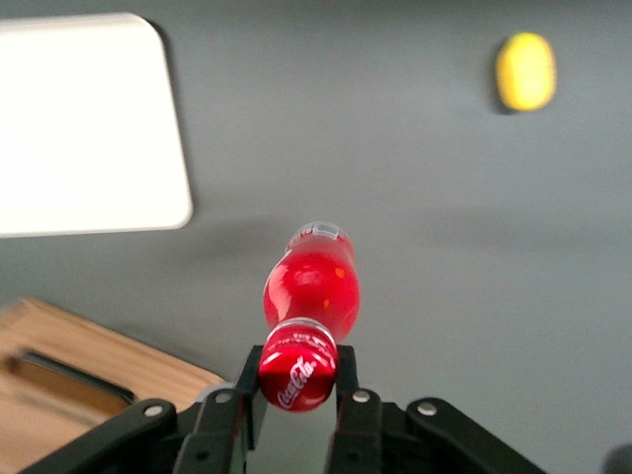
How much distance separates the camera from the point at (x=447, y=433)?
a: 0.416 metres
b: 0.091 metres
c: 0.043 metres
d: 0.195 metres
b

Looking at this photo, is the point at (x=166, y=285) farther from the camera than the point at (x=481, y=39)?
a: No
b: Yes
b

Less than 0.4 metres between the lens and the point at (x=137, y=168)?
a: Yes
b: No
b

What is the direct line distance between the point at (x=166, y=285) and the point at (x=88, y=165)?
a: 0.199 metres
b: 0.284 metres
a

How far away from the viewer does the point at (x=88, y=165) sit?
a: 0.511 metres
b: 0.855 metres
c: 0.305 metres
a

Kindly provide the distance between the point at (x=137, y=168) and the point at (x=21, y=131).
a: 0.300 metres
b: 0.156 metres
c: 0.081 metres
b

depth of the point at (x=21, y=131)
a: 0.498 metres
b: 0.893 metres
a

